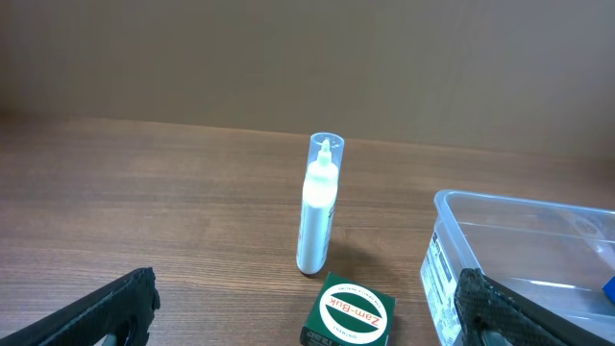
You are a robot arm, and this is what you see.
claw tip to the small spray bottle located at column 325, row 153 distance (inches)	7.2
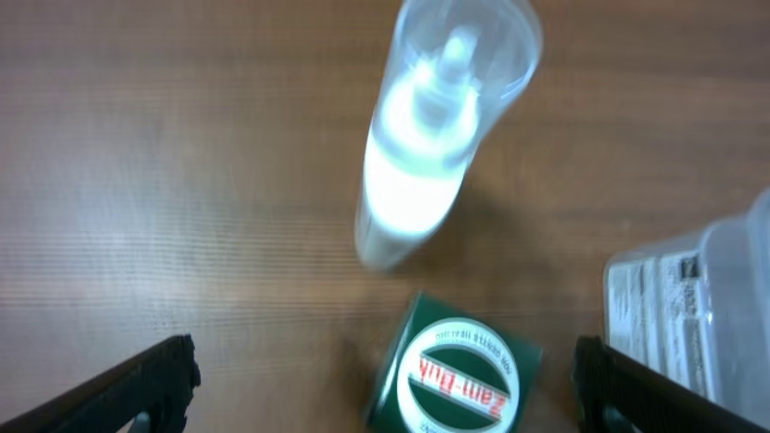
claw tip to the green Zam-Buk box located at column 455, row 379 distance (inches)	3.6
